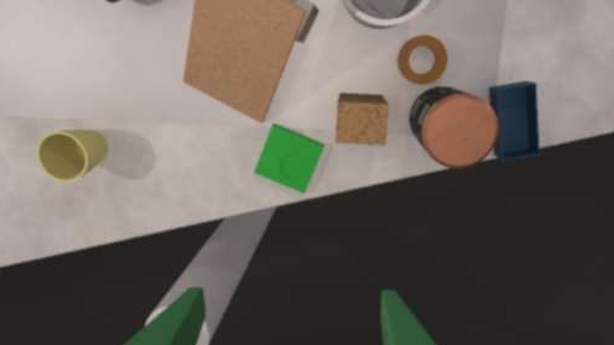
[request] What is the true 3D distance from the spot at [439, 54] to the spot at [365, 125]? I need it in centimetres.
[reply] 13.9
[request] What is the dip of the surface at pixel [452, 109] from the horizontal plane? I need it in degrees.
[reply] 0
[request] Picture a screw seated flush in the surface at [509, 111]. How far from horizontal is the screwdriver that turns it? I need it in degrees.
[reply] 90
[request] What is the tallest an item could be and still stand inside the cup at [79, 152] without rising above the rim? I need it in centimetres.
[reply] 5.8
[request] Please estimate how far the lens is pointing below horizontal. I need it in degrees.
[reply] 74
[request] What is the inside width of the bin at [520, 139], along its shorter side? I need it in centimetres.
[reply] 4.0
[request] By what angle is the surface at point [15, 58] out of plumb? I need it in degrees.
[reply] 90
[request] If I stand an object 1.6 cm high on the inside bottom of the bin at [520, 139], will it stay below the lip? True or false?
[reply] True.
